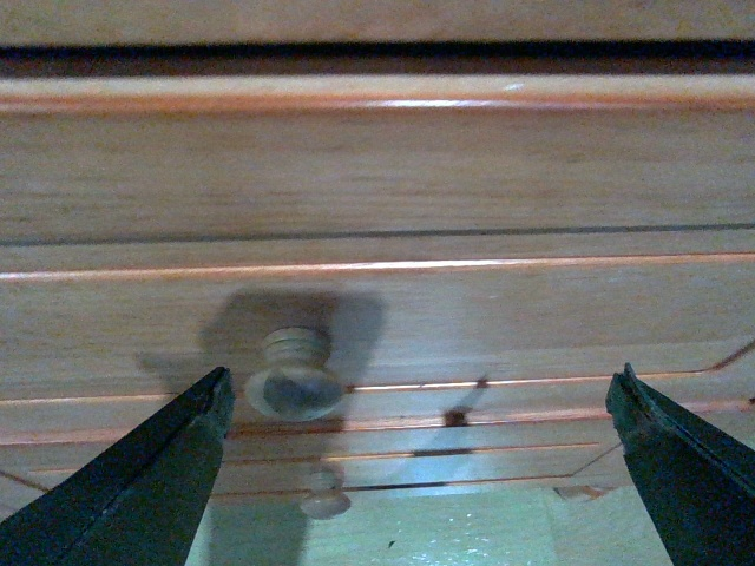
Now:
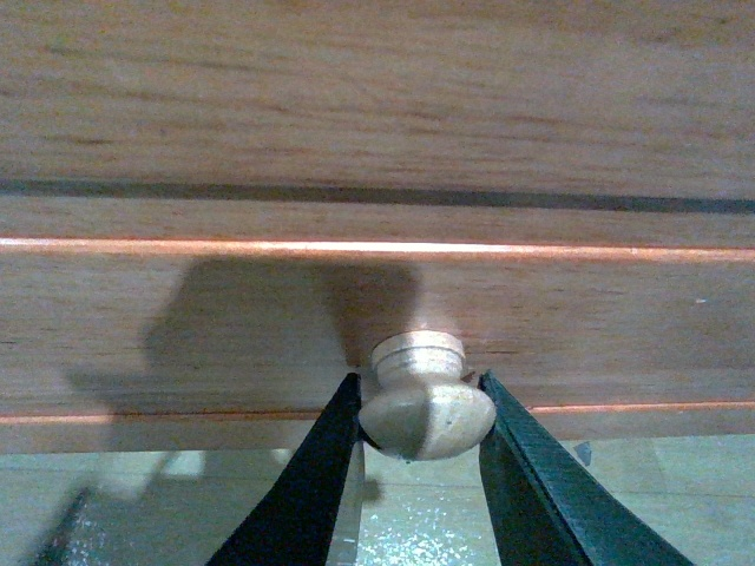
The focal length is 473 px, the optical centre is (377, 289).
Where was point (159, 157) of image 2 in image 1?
out of view
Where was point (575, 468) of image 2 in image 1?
on the gripper
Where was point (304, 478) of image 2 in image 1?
on the gripper
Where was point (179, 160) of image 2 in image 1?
out of view
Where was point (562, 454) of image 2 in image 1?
on the gripper
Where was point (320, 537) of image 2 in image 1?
on the gripper
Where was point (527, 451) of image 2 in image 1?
on the gripper
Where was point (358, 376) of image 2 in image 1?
on the gripper
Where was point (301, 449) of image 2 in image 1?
on the gripper
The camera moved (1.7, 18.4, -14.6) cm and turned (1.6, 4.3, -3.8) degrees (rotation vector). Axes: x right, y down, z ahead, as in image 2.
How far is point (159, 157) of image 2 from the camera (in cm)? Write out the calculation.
Match in image 1: out of view, so can't triangulate
Depth by eye ≈ 5.4 cm
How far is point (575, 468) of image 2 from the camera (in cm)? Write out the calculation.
Match in image 1: it moves with the camera, so can't triangulate
Depth by eye ≈ 7.0 cm
